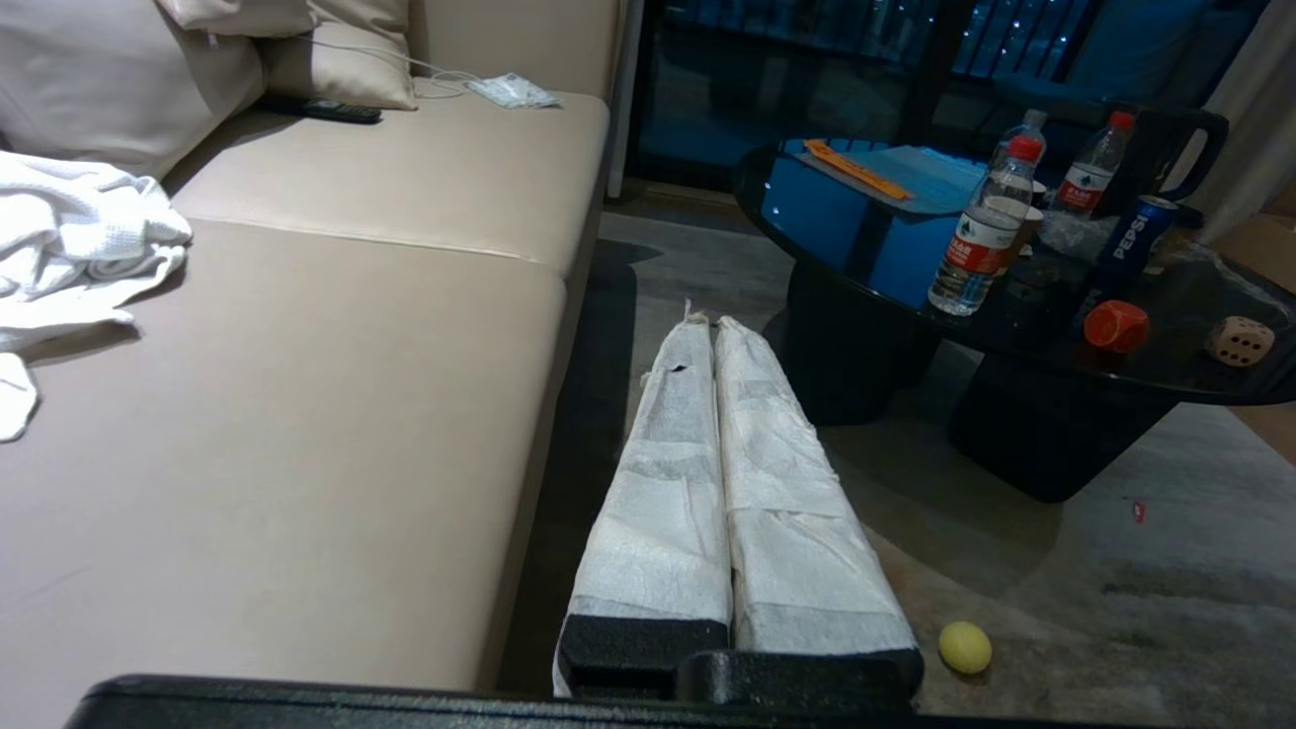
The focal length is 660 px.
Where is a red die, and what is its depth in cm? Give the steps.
Pixel: (1118, 327)
Edge pixels: (1105, 349), (1128, 304)
Span in pixels = sqrt((1128 - 1105)**2 + (349 - 304)**2) = 51 px
Physical span ~ 5.9 cm
Distance from the camera = focal length * physical span / span in pixels = 660 * 5.9 / 51 = 76.4 cm
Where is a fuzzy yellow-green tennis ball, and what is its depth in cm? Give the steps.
Pixel: (965, 644)
Edge pixels: (940, 648), (991, 648)
Span in pixels = 991 - 940 = 51 px
Physical span ~ 6.7 cm
Distance from the camera = focal length * physical span / span in pixels = 660 * 6.7 / 51 = 86.7 cm
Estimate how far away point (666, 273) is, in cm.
175.2
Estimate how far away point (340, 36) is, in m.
1.15
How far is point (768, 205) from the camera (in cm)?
103.5
